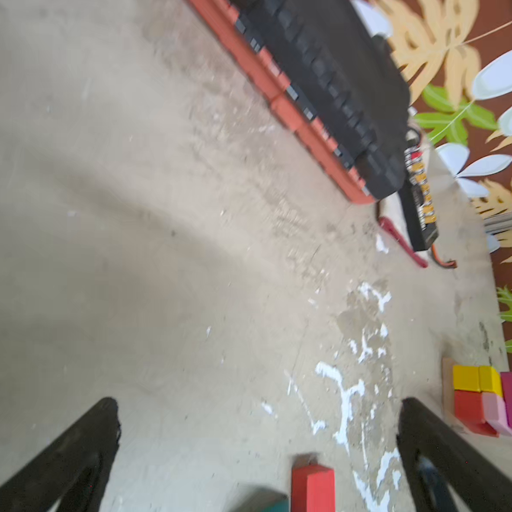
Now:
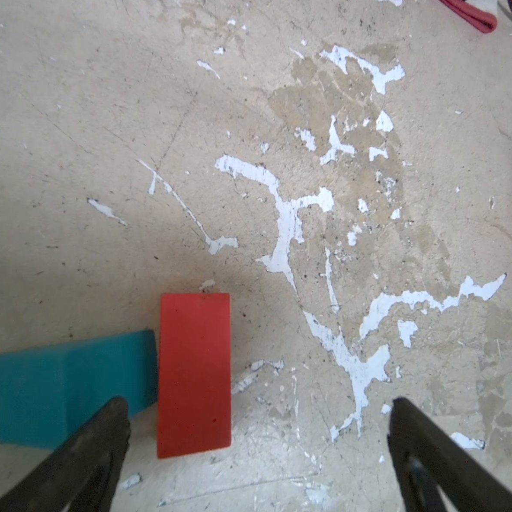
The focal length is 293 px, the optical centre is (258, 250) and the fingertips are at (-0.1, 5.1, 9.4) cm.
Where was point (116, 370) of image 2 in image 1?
out of view
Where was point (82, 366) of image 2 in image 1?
out of view
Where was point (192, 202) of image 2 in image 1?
[305, 397]
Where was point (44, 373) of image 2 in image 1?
out of view
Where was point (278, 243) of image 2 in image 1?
[342, 422]
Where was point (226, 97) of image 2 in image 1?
[320, 321]
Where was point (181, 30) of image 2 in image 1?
[302, 278]
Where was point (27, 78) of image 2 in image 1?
[238, 318]
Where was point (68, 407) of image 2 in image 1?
out of view
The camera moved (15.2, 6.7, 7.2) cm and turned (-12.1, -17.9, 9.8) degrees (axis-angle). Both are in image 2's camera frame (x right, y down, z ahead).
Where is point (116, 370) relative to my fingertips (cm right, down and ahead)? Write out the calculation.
Same point in image 1: out of view, so can't triangulate
Depth ≈ 11.2 cm
Right of the camera ≈ -5.4 cm
Down from the camera ≈ 4.3 cm
Offset = (right, down, depth) − fingertips = (-5.4, 4.3, 11.2) − (-0.1, 5.1, 9.4) = (-5.3, -0.8, 1.8) cm
Between the fingers? no
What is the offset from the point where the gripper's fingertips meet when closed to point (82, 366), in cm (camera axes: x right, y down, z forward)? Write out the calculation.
Same point in image 1: out of view, so can't triangulate
Depth ≈ 10.0 cm
Right of the camera ≈ -6.0 cm
Down from the camera ≈ 3.7 cm
Offset = (right, down, depth) − fingertips = (-6.0, 3.7, 10.0) − (-0.1, 5.1, 9.4) = (-5.9, -1.4, 0.6) cm
Between the fingers? no
